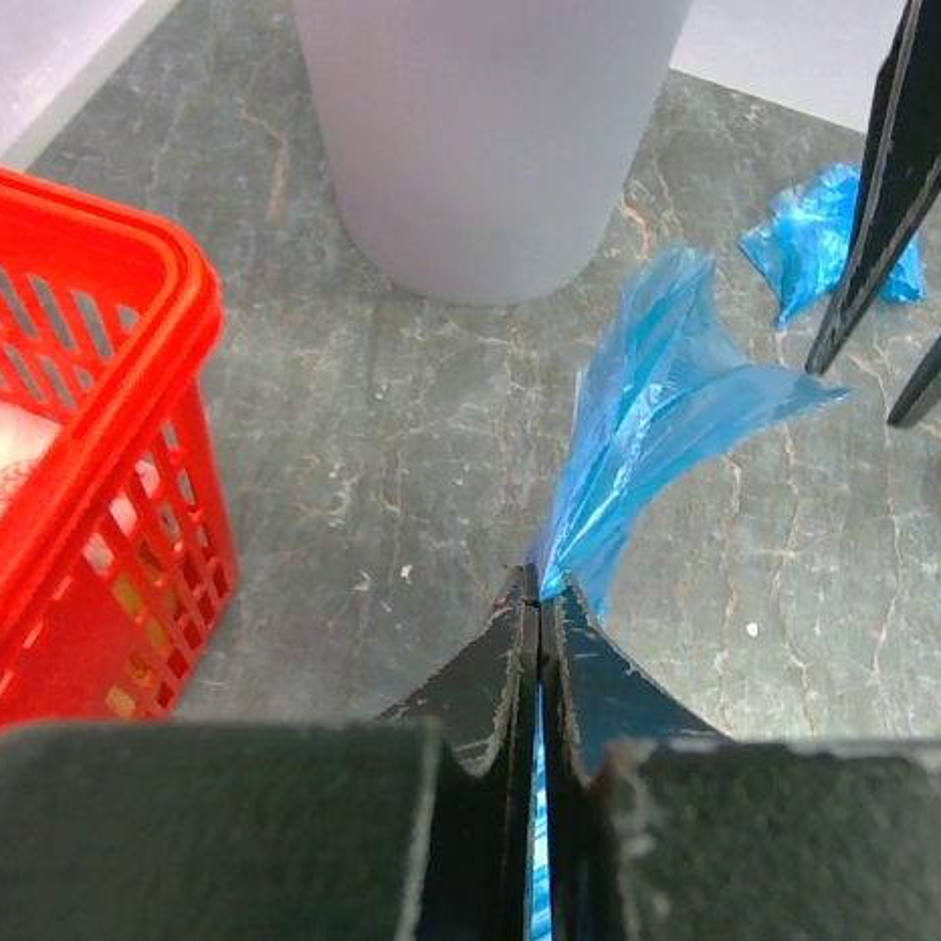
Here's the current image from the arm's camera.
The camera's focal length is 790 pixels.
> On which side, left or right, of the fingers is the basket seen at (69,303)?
Easy: left.
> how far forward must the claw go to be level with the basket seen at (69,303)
Approximately 14.0 centimeters.
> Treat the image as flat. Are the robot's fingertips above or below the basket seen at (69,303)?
The robot's fingertips appear below the basket seen at (69,303) in the image.
